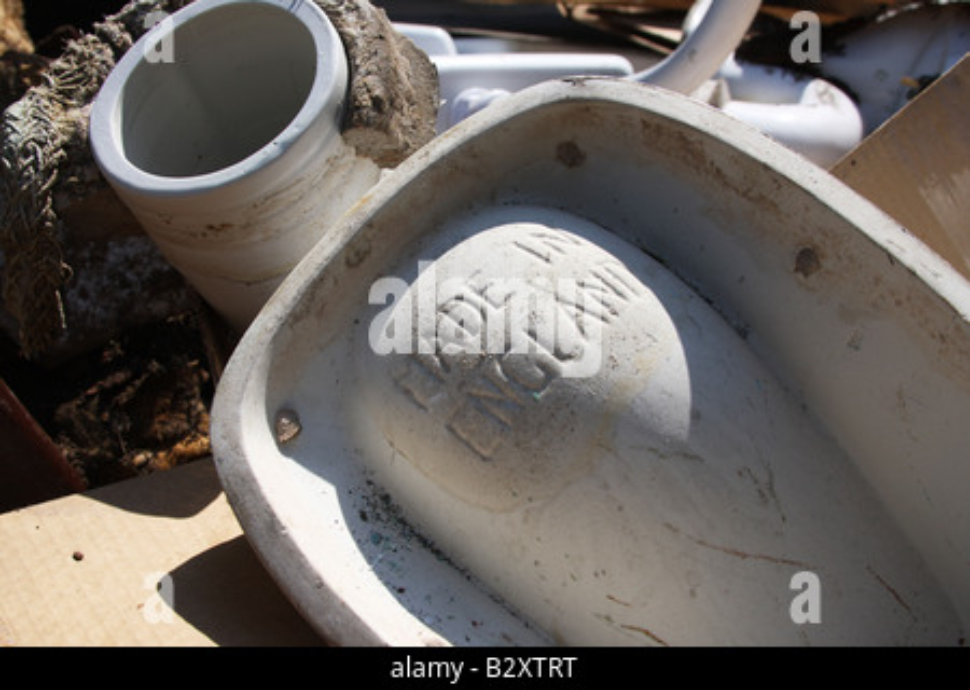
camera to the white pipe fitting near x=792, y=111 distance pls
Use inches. I'd estimate 32.3 in.
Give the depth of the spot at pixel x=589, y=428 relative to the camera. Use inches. 20.6 in from the camera.
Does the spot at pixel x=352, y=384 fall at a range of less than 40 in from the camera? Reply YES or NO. YES
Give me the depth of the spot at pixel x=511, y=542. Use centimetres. About 54.0 cm.
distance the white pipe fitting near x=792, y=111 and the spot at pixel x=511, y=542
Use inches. About 14.8 in, straight-line.
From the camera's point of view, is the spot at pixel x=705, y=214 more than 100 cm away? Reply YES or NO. NO
